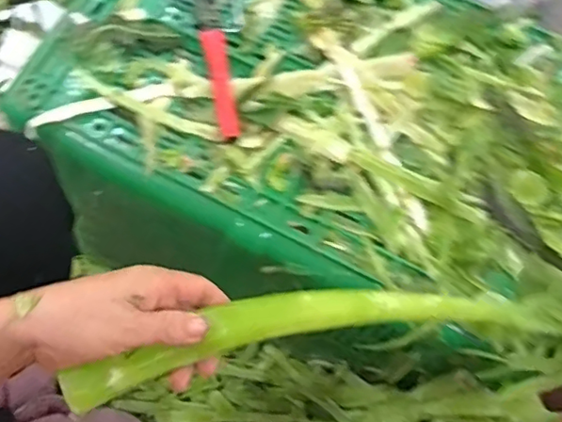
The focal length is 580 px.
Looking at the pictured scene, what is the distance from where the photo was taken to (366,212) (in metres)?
0.593

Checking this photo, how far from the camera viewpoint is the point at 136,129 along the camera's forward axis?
0.554 m

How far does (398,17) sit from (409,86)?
90mm

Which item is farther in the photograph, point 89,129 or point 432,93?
point 432,93

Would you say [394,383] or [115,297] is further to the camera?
[394,383]

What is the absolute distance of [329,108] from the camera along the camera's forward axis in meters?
0.620

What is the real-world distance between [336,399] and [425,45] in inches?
16.00

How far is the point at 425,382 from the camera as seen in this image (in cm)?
63.0

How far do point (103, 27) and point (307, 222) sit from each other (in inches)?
11.69

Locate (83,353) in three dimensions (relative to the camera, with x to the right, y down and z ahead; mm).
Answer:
(-117, 84, 327)

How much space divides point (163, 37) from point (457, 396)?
47.5cm

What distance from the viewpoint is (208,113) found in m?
0.599

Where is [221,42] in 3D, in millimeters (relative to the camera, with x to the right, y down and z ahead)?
(-66, -177, 620)

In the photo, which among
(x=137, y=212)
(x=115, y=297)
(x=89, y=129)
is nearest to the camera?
(x=115, y=297)

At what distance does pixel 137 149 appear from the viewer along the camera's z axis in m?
0.567

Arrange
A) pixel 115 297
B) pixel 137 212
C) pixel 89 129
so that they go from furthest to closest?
pixel 137 212
pixel 89 129
pixel 115 297

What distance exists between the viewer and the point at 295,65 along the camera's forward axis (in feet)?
2.075

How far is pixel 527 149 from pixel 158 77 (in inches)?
14.95

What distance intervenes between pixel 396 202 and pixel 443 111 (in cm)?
12.5

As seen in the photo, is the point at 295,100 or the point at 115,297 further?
the point at 295,100

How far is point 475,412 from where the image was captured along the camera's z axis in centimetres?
59.5

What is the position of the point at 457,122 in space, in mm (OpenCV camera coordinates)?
(174, -89, 644)

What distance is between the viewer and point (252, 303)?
36.4 cm
